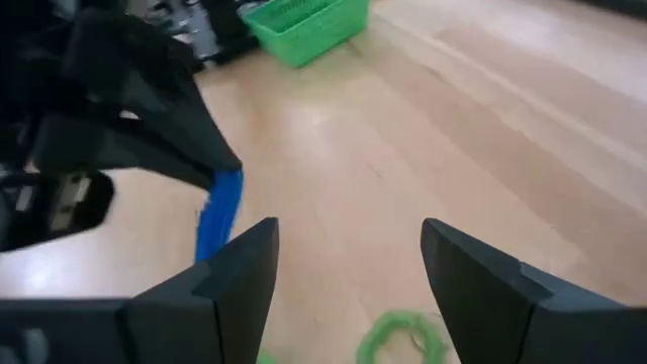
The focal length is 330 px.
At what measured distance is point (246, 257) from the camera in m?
0.075

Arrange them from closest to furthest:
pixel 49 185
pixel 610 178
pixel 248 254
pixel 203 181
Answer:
pixel 248 254 → pixel 203 181 → pixel 49 185 → pixel 610 178

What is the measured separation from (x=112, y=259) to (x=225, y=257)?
0.976ft

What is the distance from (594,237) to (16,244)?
1.119 ft

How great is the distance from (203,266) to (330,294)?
180 millimetres

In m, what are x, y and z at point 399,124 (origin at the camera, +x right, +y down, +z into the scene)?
(0.078, -0.059, 0.330)

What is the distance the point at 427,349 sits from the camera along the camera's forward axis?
19.7cm

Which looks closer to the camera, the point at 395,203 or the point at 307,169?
the point at 395,203

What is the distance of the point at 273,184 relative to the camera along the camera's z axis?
1.046 feet

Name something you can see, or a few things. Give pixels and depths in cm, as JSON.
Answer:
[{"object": "held keychain", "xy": [217, 221], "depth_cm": 13.9}]

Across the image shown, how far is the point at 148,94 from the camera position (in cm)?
14.0

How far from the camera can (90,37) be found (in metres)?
0.130

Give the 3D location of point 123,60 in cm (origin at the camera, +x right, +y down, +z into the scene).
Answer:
(-8.4, -5.2, 13.6)

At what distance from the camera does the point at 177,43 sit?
0.536ft

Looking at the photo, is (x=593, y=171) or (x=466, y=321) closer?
(x=466, y=321)

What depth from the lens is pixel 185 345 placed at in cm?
4.8

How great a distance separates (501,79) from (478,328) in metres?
0.334

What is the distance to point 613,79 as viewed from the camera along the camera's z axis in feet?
0.990
